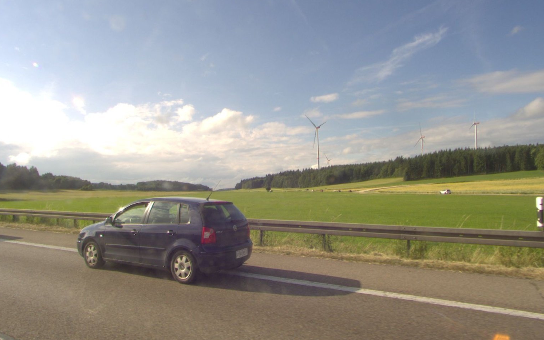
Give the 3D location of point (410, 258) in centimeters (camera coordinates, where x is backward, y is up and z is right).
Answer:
(-790, -190, 304)

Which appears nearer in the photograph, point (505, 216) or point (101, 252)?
point (101, 252)

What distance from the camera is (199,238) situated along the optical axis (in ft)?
18.4

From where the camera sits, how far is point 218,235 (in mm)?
5681

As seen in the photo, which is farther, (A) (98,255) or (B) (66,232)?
(B) (66,232)

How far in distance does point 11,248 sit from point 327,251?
867 cm

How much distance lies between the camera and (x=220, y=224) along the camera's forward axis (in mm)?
5752

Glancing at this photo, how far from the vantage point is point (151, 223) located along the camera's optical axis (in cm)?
610

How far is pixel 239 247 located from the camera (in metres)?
6.06

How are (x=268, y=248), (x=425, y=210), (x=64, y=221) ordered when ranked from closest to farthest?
(x=268, y=248) < (x=64, y=221) < (x=425, y=210)

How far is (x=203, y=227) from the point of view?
18.5ft

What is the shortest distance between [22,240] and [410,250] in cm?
1149

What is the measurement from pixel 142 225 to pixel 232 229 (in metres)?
1.75

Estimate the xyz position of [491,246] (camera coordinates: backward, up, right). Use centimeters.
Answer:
(-728, -147, 438)

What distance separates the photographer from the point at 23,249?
8986 mm

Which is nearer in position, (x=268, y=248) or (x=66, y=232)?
(x=268, y=248)

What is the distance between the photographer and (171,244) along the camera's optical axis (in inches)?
230

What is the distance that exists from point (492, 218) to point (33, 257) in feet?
146

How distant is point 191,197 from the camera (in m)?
6.91

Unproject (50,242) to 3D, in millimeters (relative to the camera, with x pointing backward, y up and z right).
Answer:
(-10431, -2156, -6910)

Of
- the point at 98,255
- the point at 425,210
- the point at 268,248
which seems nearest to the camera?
the point at 98,255

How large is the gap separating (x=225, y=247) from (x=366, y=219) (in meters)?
39.0

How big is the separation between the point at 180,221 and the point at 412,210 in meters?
57.1
